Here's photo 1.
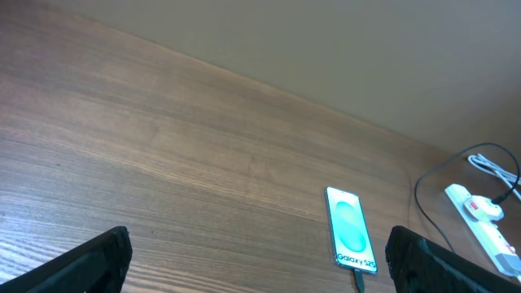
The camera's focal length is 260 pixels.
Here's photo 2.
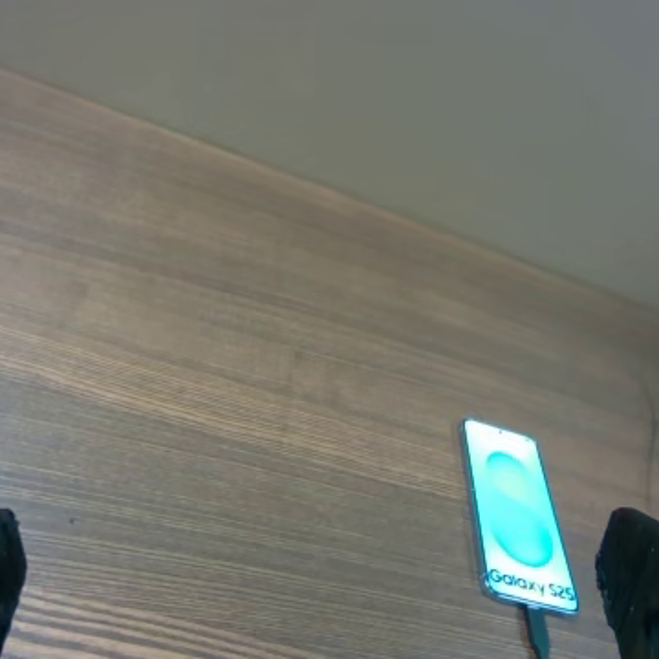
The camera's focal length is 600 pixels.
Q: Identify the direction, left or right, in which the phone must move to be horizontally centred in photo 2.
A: left
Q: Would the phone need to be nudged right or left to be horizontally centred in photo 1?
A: left
